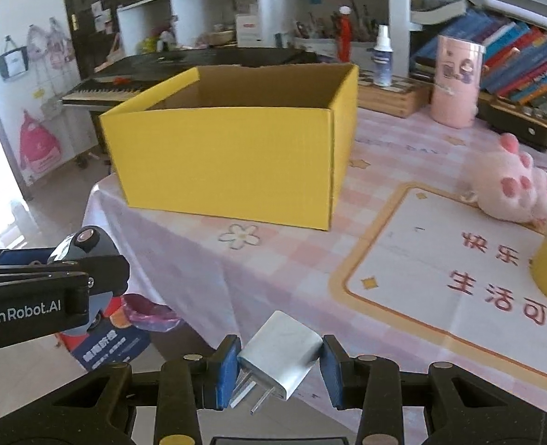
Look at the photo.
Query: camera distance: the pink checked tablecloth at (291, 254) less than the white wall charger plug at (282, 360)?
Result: no
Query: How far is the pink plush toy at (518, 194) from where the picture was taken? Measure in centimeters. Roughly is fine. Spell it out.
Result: twenty-eight centimetres
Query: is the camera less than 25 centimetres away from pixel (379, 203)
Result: no
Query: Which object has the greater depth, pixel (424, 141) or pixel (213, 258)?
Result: pixel (424, 141)
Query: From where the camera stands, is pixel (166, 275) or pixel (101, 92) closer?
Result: pixel (166, 275)
